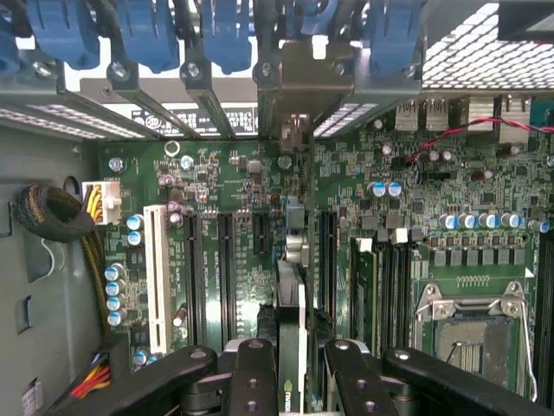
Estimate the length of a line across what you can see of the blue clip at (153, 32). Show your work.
True size ≈ 1.2 cm
Opposite edges: (123, 39), (173, 28)
Size in pixels = √((173 - 123)² + (39 - 28)²) = 51 px
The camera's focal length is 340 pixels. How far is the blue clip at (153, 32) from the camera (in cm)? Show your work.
Distance from the camera = focal length × true size / size in pixels = 340 × 1.2 / 51 = 8.0 cm
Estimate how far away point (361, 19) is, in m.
0.088
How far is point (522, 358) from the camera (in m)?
0.223
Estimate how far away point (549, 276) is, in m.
0.219
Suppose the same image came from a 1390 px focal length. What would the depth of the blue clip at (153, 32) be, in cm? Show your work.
Distance from the camera = focal length × true size / size in pixels = 1390 × 1.2 / 51 = 32.7 cm
